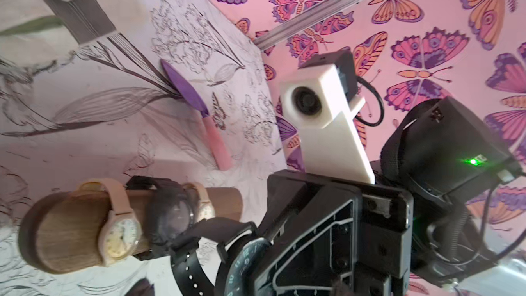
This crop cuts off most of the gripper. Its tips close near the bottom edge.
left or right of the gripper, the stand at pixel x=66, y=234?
Left.
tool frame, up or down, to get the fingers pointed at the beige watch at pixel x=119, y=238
Down.
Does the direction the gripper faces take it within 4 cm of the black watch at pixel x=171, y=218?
No.
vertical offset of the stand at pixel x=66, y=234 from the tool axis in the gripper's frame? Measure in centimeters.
3.6 cm down.
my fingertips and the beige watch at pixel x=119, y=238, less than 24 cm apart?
Yes.
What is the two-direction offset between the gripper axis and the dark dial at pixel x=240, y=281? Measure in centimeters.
0.1 cm left and 2.8 cm down.
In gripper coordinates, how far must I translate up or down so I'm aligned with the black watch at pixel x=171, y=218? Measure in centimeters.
6.7 cm down.
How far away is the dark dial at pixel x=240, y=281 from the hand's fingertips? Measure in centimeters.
Approximately 3.9 cm.
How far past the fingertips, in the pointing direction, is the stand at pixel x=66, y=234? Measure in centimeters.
Approximately 6.5 cm.
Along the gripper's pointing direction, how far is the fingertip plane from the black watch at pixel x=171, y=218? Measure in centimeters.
Approximately 11.5 cm.
